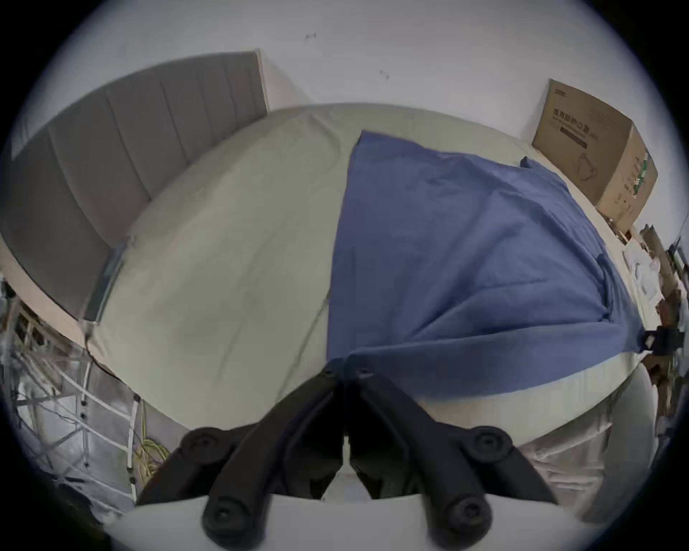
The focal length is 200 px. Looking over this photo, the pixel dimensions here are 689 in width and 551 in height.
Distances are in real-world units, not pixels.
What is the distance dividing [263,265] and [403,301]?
0.440ft

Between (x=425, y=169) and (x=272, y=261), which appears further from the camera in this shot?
(x=425, y=169)

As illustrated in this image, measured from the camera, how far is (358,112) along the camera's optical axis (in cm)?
57.6

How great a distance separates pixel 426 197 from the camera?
25.0 centimetres

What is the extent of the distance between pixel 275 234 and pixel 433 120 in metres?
0.752

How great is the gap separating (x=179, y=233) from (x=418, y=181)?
0.356m

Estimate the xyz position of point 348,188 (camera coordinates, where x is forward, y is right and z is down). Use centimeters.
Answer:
(26.0, 0.5, -11.9)

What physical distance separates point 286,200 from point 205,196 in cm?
16.6

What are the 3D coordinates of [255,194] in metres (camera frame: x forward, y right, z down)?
(0.264, -0.130, -0.120)

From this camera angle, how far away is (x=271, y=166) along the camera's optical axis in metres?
0.317

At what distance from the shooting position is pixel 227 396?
0.120m

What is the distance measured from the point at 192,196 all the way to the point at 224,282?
0.801 feet

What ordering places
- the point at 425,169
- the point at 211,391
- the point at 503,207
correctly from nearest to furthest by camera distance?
1. the point at 211,391
2. the point at 503,207
3. the point at 425,169

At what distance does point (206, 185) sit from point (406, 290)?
385mm

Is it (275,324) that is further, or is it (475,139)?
(475,139)

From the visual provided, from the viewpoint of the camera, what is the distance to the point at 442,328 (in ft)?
0.491

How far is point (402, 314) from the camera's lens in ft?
0.530

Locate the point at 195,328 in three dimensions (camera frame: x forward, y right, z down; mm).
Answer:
(149, -135, 47)

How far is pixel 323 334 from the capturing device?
14.9cm

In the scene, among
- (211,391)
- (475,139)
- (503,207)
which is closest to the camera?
(211,391)

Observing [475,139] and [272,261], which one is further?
[475,139]

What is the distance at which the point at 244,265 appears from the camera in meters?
0.189

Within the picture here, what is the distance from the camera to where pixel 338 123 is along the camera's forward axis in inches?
18.79
